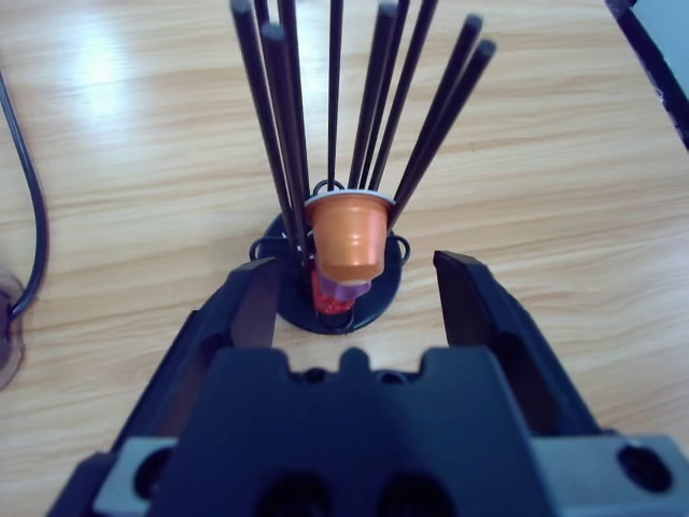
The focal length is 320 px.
**Question:** How far does the capsule rack at <377, 302> lie from the point of view of this shot? Tell me briefly.
**Answer:** 24.3 cm or so.

**Question:** Please tell me the depth of the point at <173, 54> as seen from the camera. Tell me briefly.
**Answer:** Looks like 28.6 cm.

**Question:** I'd like the distance from the camera to the point at <59, 302>. Tell me briefly.
**Answer:** Roughly 22.2 cm.

**Question:** Estimate depth: the point at <355, 484>. Tell me briefly.
**Answer:** About 4.0 cm from the camera.

**Question:** How far from the camera would you say the point at <320, 26> is? Answer in a sentence.
**Answer:** That's 31.6 cm.

**Question:** What's the z-distance of the point at <230, 77> from the camera? Answer in a sentence.
**Answer:** That's 28.7 cm.

**Question:** Along the viewing direction, how far away is the point at <610, 183>? Tell me briefly.
**Answer:** Roughly 30.5 cm from the viewpoint.

